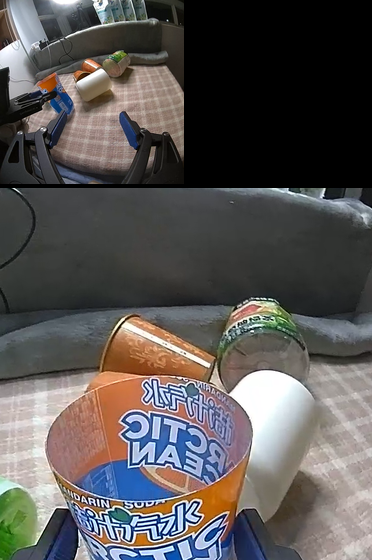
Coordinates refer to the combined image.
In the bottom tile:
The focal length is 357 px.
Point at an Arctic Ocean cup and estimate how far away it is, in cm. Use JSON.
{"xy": [155, 520], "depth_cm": 8.7}
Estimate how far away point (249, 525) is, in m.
0.107
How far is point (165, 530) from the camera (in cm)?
8.9
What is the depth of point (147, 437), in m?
0.136
